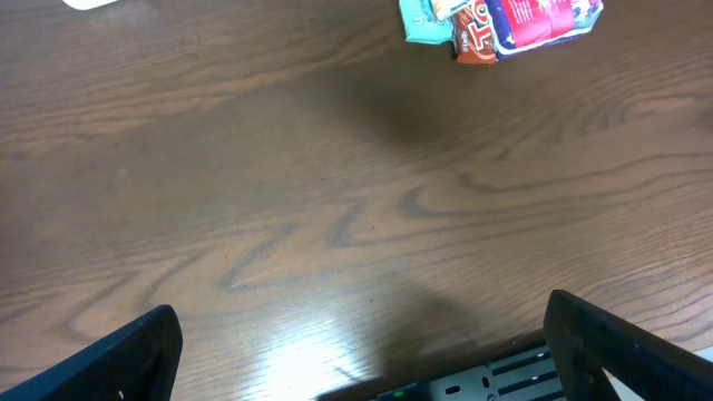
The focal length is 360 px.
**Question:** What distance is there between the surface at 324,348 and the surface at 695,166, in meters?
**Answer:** 0.488

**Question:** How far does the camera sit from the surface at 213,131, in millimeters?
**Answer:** 456

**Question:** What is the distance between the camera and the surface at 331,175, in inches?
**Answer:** 17.4

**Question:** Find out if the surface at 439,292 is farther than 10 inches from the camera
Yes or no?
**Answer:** yes

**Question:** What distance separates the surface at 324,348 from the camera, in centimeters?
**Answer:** 40.6

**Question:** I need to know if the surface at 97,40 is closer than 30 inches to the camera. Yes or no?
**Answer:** yes

